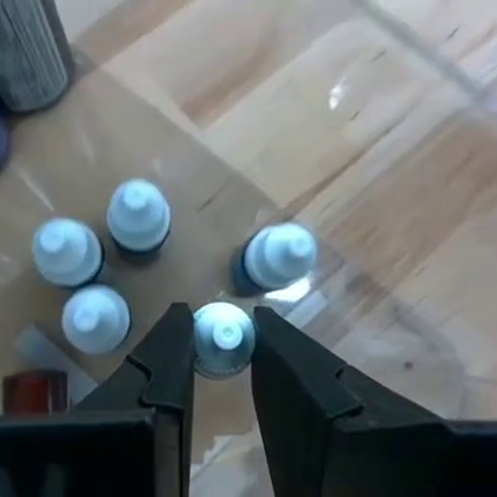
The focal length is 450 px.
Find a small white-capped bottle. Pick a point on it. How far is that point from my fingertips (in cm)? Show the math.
Where the fingertips would meet: pixel (234, 330), depth ≈ 11.0 cm
Small white-capped bottle: pixel (68, 247), depth ≈ 11.1 cm
Ahead = object depth − fingertip depth = 11.1 − 11.0 = 0.1 cm
Right of the fingertips ≈ -4.1 cm
Down from the fingertips ≈ -2.0 cm
Straight-line distance = √(ahead² + right² + down²) = √(0.1² + (-4.1)² + (-2.0)²) = 4.6 cm
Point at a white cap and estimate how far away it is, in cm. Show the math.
Location: (95, 322)
Edges: (95, 286), (95, 354)
Span in the image = 354 − 286 = 68 px
Actual span ≈ 1.7 cm
Depth = focal length × actual span ÷ span in the image = 450 × 1.7 ÷ 68 = 11.2 cm
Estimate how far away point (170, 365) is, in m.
0.074
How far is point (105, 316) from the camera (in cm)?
11.2
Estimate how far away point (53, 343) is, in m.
0.151
